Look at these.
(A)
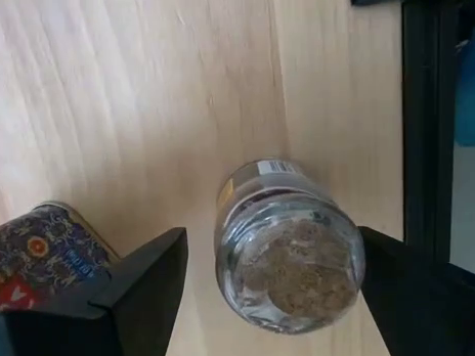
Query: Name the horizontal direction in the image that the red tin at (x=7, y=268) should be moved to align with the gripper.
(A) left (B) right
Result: B
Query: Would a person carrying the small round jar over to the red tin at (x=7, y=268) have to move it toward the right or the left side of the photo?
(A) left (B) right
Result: A
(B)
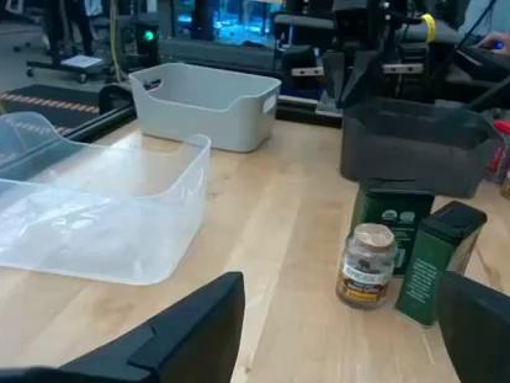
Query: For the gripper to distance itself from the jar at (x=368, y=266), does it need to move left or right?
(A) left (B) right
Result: A
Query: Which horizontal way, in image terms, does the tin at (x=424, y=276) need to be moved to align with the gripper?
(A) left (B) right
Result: A
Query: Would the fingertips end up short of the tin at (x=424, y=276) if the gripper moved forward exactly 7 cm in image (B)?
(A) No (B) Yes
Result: B
